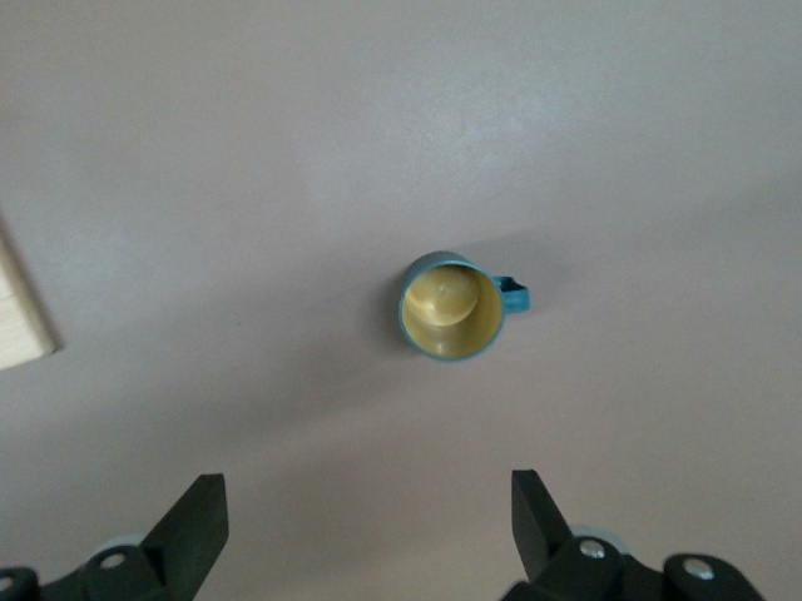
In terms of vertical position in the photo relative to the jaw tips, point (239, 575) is further down.
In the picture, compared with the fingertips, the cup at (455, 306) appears higher.
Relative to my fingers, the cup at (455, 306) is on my right.
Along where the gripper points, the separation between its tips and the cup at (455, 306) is 31.7 centimeters.
